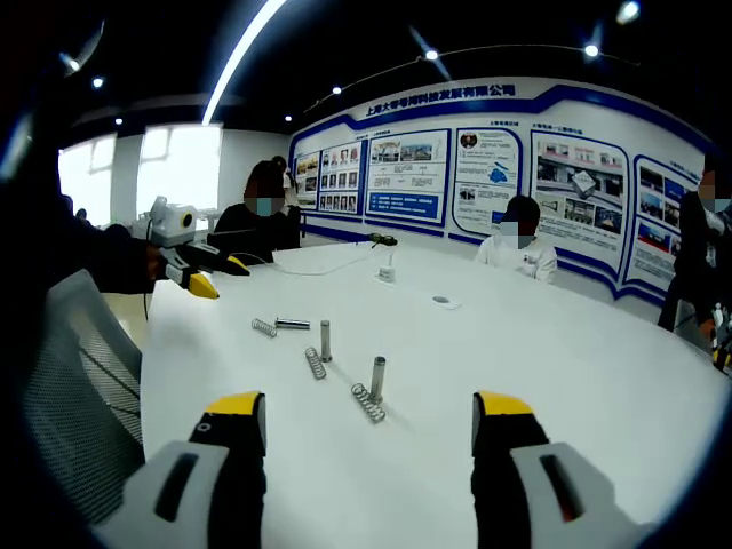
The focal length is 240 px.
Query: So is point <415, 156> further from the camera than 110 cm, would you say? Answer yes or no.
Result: Yes
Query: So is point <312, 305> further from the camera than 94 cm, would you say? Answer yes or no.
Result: No
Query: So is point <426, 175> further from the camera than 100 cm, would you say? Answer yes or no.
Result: Yes
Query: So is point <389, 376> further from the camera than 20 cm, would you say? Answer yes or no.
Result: Yes
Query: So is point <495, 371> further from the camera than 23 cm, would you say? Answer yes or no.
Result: Yes
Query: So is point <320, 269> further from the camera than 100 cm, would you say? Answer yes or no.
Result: No
